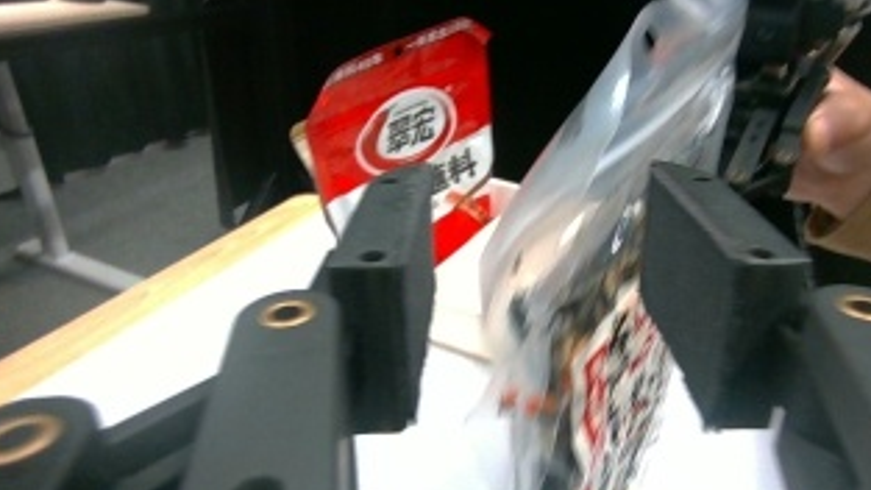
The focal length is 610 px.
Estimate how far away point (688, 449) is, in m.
0.41
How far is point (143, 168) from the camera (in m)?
2.32
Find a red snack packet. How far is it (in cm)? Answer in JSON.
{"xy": [399, 112], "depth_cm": 44.3}
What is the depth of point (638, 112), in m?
0.14
